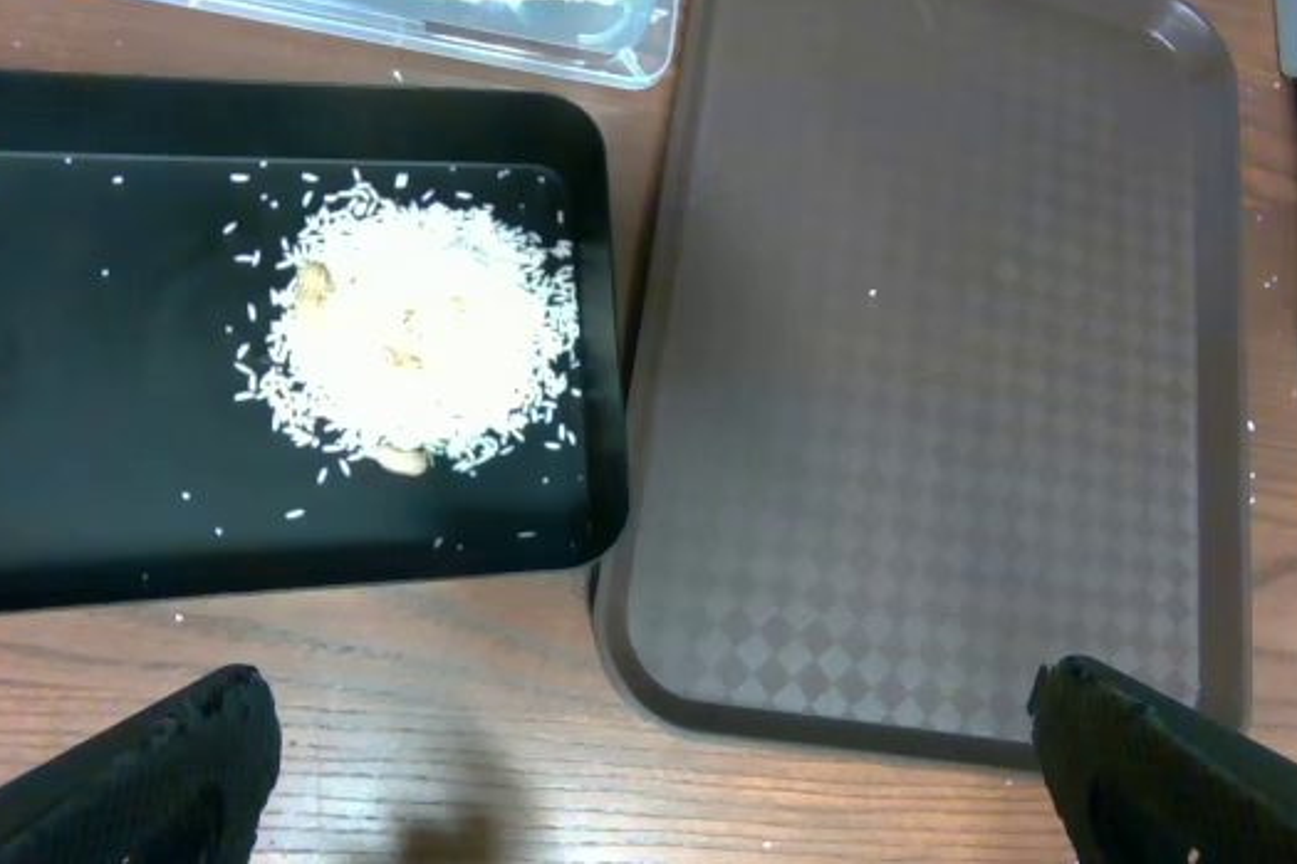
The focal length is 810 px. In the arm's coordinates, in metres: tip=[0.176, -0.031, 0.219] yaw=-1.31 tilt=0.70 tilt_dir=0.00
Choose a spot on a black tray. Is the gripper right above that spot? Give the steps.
Black tray: pixel (1, 508)
Where the gripper would land: (517, 628)
Gap right in the image ≈ -0.186 m
Gap up in the image ≈ 0.040 m
Image right, in the arm's axes = (cos(yaw), sin(yaw)) = (cos(-1.31), sin(-1.31)) = (0.258, -0.966)
Image up, in the arm's axes = (-sin(yaw), cos(yaw)) = (0.966, 0.258)
Move = gap right * image right + gap up * image up = -0.186 * (0.258, -0.966) + 0.040 * (0.966, 0.258) = (-0.009, 0.190) m
Goal = tip + move = (0.176, -0.031) + (-0.009, 0.190) = (0.167, 0.159) m
Distance to move = sqrt((-0.009)^2 + 0.190^2) = 0.190 m
Lined up (within 0.02 m)? 0.190 >= 0.02, so no
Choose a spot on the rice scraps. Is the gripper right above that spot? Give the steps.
Rice scraps: pixel (409, 332)
Where the gripper would land: (517, 628)
Gap right in the image ≈ -0.048 m
Gap up in the image ≈ 0.113 m
Image right, in the arm's axes = (cos(yaw), sin(yaw)) = (cos(-1.31), sin(-1.31)) = (0.258, -0.966)
Image up, in the arm's axes = (-sin(yaw), cos(yaw)) = (0.966, 0.258)
Move = gap right * image right + gap up * image up = -0.048 * (0.258, -0.966) + 0.113 * (0.966, 0.258) = (0.097, 0.076) m
Goal = tip + move = (0.176, -0.031) + (0.097, 0.076) = (0.273, 0.045) m
Distance to move = sqrt(0.097^2 + 0.076^2) = 0.123 m
Lined up (within 0.02 m)? 0.123 >= 0.02, so no
